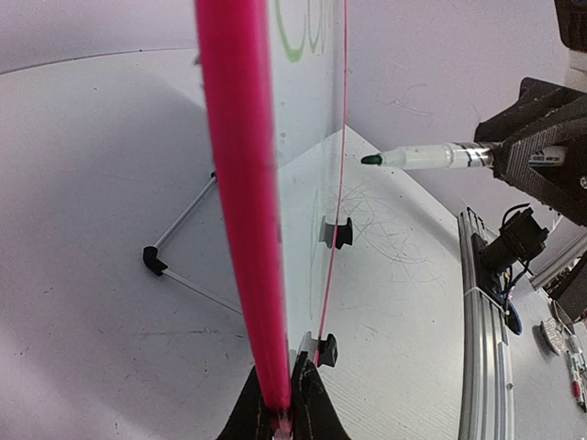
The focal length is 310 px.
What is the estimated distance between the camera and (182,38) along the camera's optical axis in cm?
57.6

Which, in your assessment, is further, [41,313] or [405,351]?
[405,351]

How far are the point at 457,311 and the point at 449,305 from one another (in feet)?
0.06

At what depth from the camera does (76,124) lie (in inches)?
11.19

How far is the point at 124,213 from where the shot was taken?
0.811 ft

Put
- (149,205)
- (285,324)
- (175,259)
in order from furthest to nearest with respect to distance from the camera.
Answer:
(149,205) > (175,259) > (285,324)

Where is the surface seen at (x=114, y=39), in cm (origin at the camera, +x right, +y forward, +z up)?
(-30.6, 44.0, 31.2)

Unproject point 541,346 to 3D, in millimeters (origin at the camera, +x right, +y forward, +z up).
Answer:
(539, 461, -279)

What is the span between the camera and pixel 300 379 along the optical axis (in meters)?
0.08

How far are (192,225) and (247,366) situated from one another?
0.445 ft

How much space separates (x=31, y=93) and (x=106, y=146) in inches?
5.72

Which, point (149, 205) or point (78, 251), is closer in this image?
point (78, 251)

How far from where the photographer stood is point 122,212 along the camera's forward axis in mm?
247

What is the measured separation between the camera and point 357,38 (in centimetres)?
61.8

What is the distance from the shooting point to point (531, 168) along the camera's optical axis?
10.8cm

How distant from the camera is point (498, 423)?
0.859 ft

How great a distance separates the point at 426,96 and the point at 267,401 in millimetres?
701

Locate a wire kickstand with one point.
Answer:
[153, 259]
